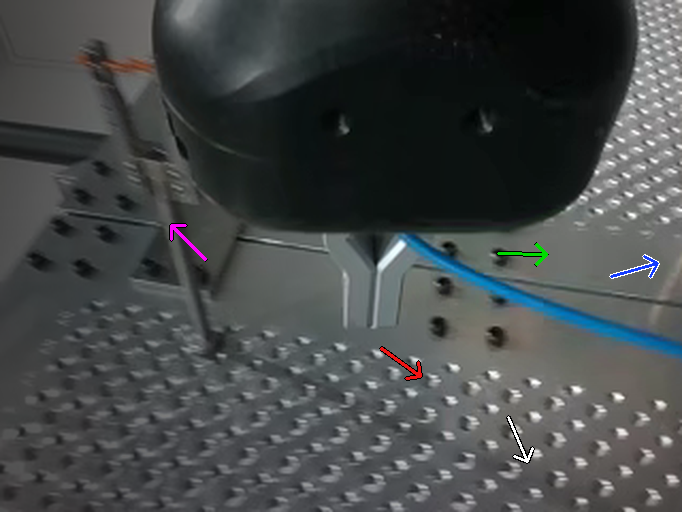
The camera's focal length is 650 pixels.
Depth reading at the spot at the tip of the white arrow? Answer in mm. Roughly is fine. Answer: Roughly 302 millimetres from the viewpoint.
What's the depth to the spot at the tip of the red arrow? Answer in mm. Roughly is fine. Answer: Approximately 334 millimetres.
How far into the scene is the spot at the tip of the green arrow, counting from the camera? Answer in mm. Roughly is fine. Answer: Somewhere near 395 millimetres.
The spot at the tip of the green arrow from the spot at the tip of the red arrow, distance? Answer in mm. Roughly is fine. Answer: It's about 120 millimetres.
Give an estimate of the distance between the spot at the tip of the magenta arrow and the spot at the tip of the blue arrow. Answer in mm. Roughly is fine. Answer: Looks like 283 millimetres.
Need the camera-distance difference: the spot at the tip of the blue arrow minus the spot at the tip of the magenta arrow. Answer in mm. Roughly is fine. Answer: by 110 millimetres
